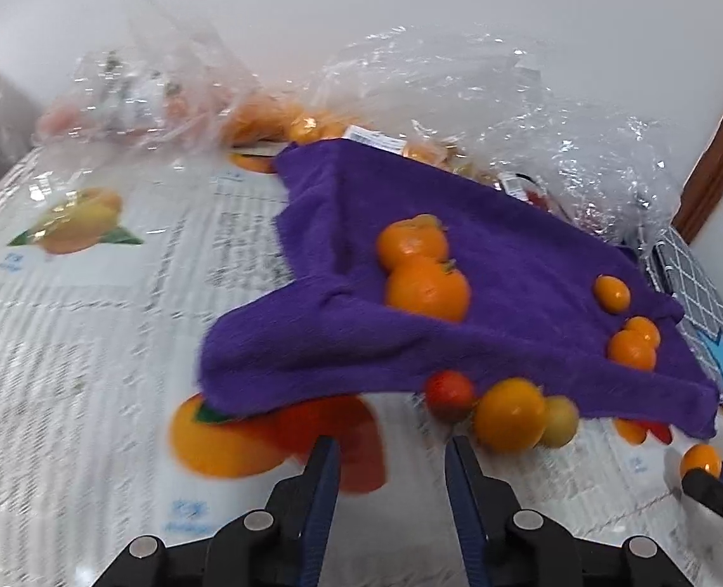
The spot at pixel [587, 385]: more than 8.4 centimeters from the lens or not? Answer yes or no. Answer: yes
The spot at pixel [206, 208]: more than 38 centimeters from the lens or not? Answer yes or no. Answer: no
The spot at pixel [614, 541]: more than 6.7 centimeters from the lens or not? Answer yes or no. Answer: yes
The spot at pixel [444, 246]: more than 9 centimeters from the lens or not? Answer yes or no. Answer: yes
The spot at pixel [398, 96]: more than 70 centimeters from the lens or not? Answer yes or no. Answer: no
